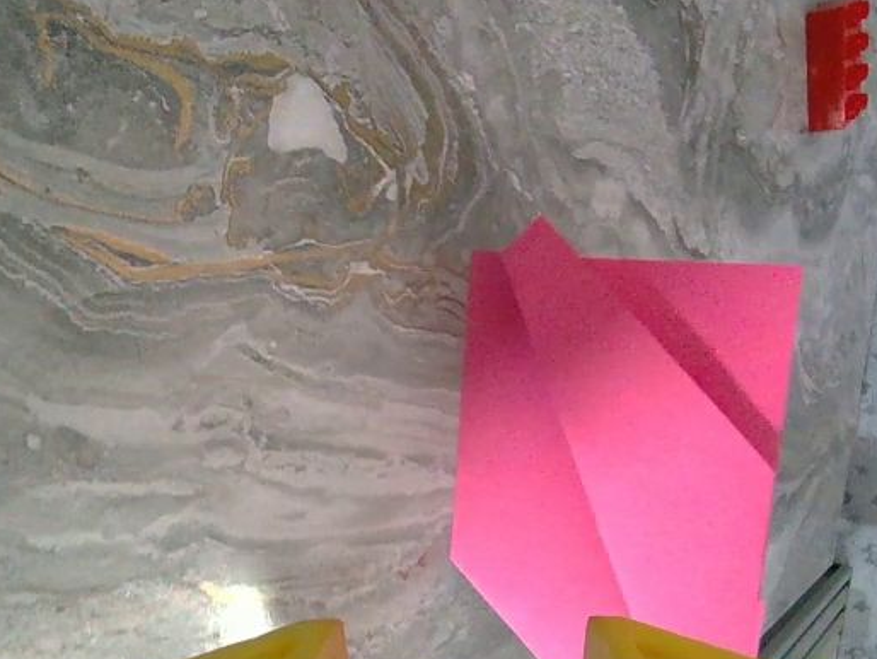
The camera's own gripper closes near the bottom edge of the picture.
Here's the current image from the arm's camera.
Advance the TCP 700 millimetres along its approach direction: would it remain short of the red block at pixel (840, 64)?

No.

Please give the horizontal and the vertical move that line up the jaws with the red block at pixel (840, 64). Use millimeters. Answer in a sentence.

For a straight-on approach to the red block at pixel (840, 64), shift the end effector 208 millimetres right and 83 millimetres up.

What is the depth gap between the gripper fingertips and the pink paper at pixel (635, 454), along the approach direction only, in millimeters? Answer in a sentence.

For the fingertips to be even with the pink paper at pixel (635, 454), the arm must advance 92 millimetres.

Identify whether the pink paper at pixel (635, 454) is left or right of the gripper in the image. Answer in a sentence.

To bring the tool in line with the pink paper at pixel (635, 454), nudge it right.

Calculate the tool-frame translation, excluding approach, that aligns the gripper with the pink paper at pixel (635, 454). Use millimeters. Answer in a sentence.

The in-plane displacement from the gripper axis to the pink paper at pixel (635, 454) amounts to 48 millimetres right and 21 millimetres down.

